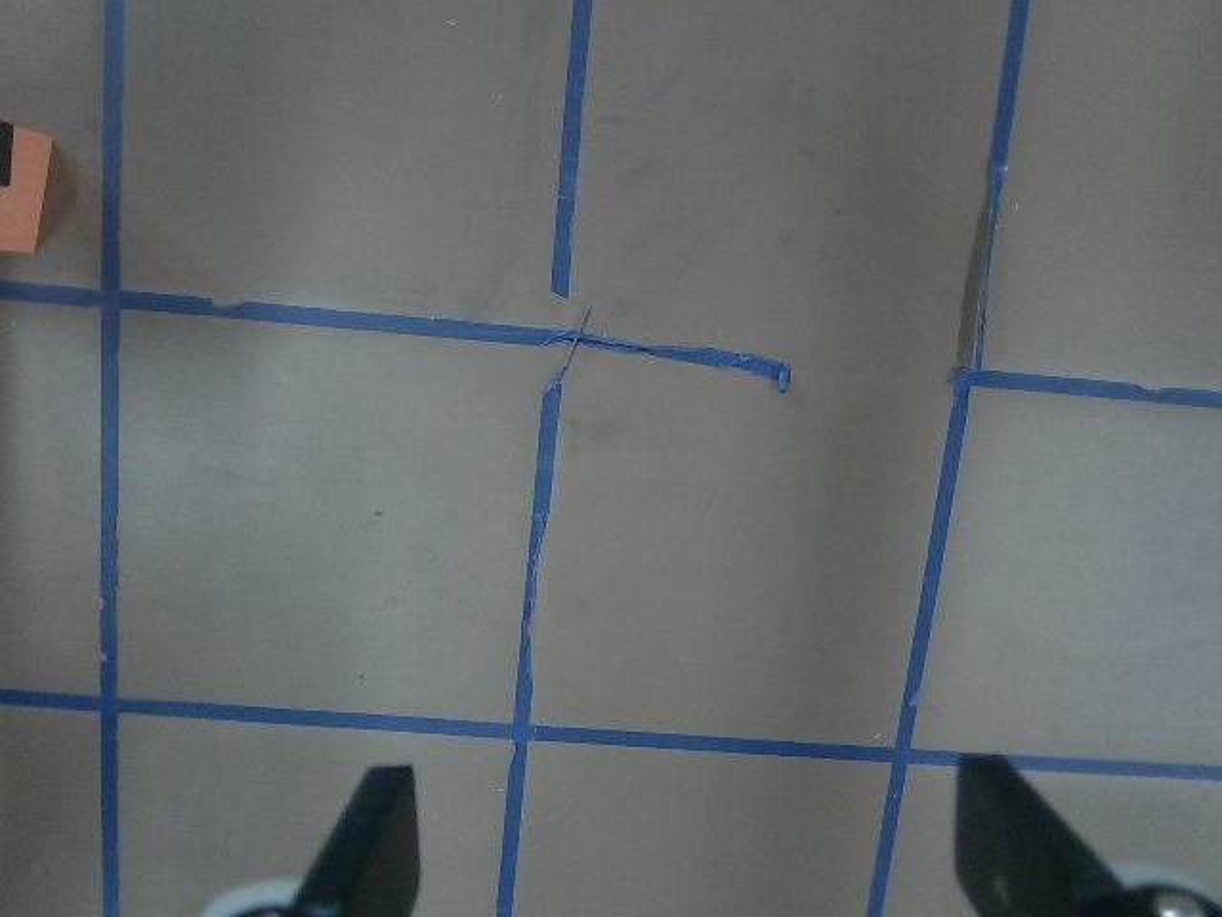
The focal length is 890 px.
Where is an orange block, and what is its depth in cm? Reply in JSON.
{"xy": [23, 195], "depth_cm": 45.9}
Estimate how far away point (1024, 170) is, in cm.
49.6
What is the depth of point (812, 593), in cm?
53.5
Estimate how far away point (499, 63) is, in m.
0.473
